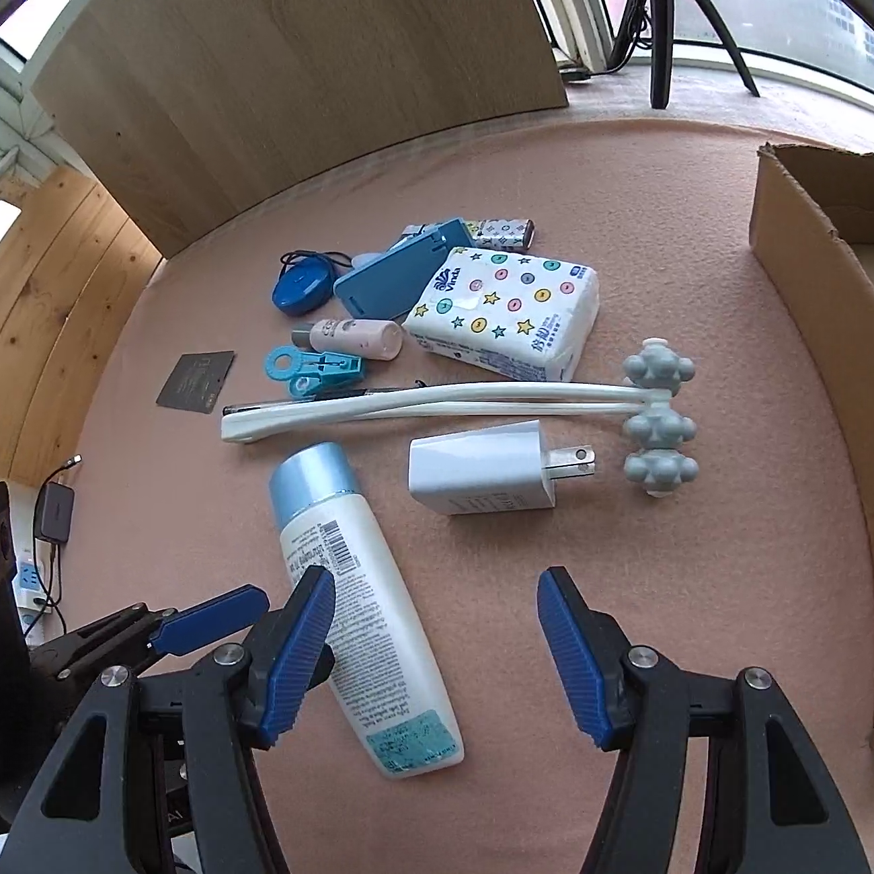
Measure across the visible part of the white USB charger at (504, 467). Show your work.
Real size ~ 6.3 cm
Edge pixels: (408, 474), (594, 461)
Size in pixels = sqrt((594 - 408)**2 + (474 - 461)**2) = 186 px
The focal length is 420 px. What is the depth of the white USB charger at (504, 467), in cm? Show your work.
Depth = focal length * real size / size in pixels = 420 * 6.3 / 186 = 14.2 cm
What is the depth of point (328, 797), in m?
0.145
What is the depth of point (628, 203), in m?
0.184
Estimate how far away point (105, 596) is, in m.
0.264
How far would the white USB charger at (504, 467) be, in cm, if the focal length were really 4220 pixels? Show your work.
Depth = focal length * real size / size in pixels = 4220 * 6.3 / 186 = 142.9 cm
